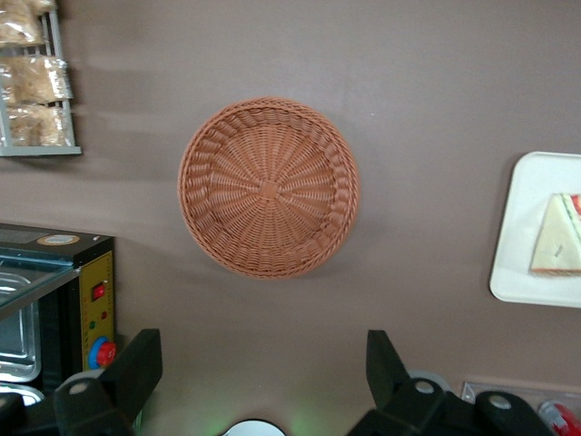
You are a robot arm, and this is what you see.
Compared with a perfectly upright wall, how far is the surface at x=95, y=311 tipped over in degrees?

0 degrees

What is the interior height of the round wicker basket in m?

0.046 m

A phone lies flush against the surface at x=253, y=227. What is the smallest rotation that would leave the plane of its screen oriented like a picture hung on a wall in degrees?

89 degrees

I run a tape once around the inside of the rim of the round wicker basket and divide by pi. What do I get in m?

0.277 m

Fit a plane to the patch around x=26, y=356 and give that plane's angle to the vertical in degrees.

87 degrees

